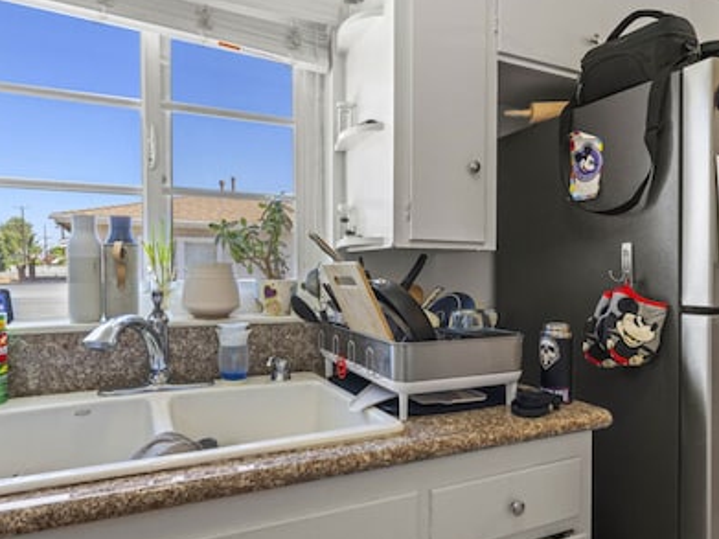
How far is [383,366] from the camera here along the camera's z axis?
102 centimetres

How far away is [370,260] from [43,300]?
930mm

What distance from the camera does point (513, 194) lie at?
159 cm

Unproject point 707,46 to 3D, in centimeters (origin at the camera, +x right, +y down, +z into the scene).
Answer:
(87, -56, 120)

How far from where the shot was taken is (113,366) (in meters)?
1.21

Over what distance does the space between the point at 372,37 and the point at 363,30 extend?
5cm

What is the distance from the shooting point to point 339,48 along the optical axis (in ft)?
5.01

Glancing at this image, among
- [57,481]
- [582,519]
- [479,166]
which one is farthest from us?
[479,166]

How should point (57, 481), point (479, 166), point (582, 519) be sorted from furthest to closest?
point (479, 166), point (582, 519), point (57, 481)

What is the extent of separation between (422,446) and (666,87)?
100 cm

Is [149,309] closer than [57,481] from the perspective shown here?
No

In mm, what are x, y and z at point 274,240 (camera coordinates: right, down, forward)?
(-266, -92, 1515)

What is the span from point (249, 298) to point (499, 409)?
0.83 metres

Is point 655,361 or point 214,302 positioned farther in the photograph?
point 214,302

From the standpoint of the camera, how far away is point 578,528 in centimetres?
101

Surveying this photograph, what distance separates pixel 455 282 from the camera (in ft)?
5.43

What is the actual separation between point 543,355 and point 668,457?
0.38 meters

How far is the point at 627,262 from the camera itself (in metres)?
1.20

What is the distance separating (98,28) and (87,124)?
0.90 feet

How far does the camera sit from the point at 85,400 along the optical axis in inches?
43.1

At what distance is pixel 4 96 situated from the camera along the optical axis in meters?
1.28

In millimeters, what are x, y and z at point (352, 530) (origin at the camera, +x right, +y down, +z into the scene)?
(-12, 437, 792)

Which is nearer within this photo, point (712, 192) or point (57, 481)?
point (57, 481)
